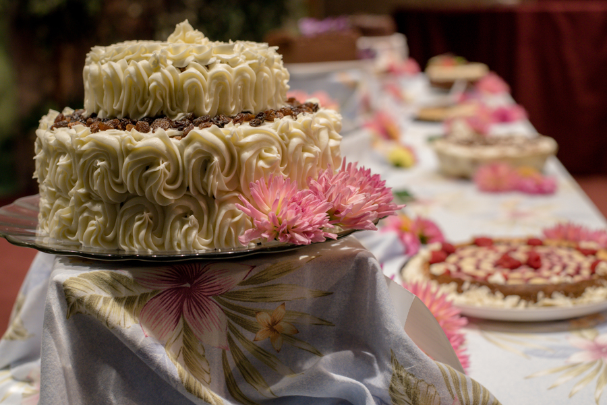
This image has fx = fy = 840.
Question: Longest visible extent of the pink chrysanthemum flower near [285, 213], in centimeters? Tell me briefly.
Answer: 8.0 cm.

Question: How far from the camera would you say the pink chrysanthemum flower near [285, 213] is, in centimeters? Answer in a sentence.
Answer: The depth is 67.8 cm.

